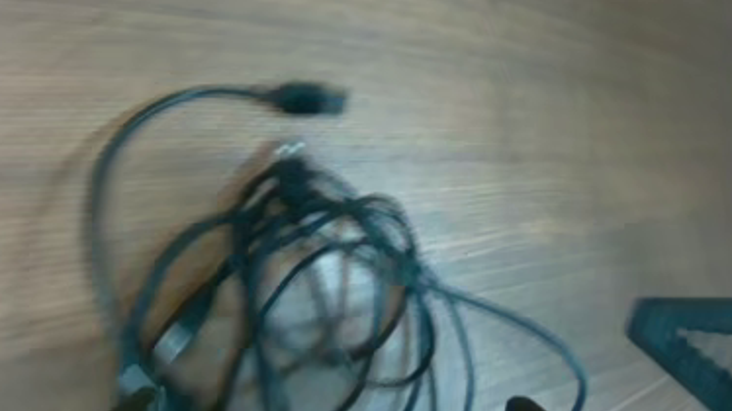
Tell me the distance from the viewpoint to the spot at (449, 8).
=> 351 mm
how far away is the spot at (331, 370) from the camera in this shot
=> 271 mm
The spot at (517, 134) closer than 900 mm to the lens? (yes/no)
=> yes
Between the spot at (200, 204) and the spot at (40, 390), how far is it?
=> 82 mm
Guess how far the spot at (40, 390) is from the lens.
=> 193 mm
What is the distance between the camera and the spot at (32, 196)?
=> 197 mm
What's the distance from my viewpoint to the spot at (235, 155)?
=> 249 mm
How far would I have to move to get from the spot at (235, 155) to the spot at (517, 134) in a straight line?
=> 196 mm
